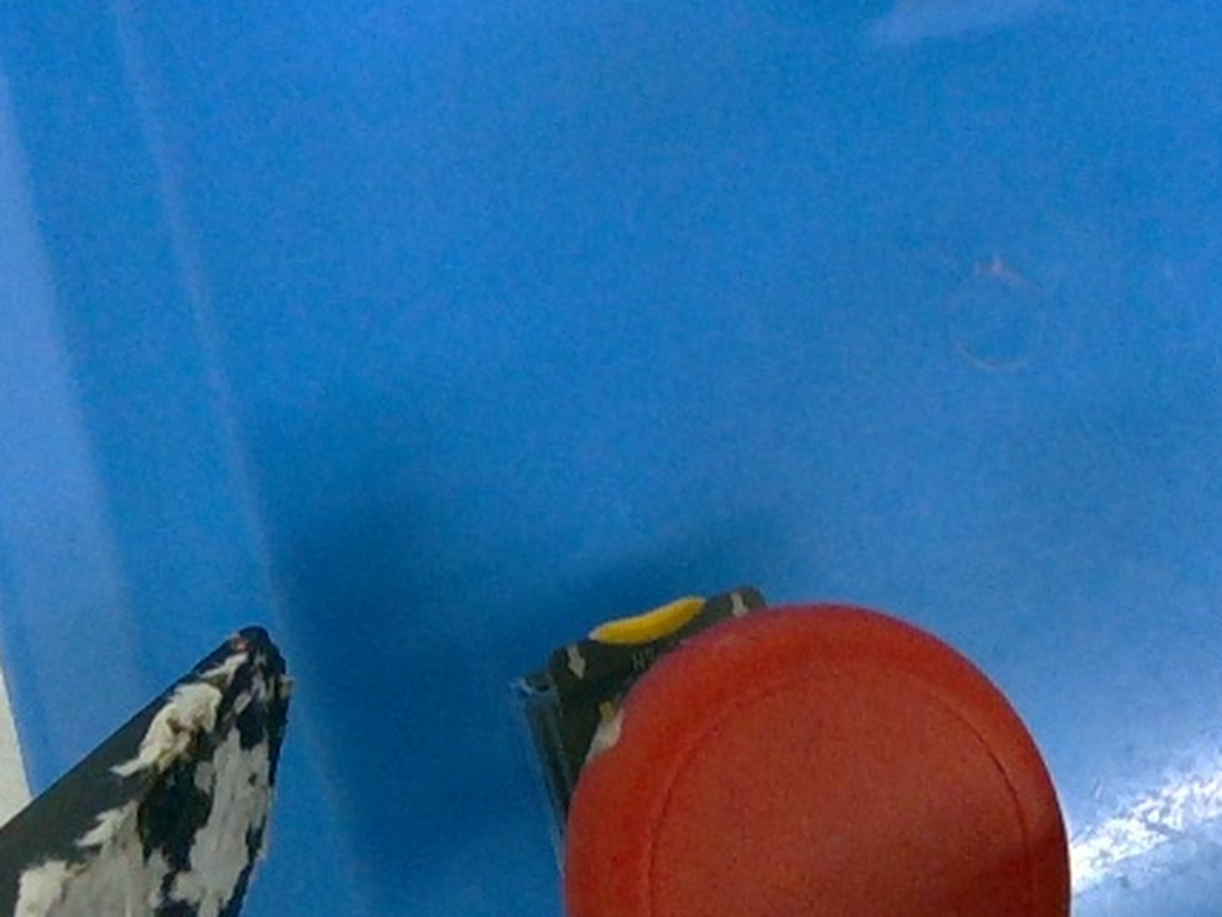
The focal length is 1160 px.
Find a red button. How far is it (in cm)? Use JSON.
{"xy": [817, 838], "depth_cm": 8.4}
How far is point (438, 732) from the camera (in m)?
0.150
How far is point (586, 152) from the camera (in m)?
0.174
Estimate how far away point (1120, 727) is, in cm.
16.8
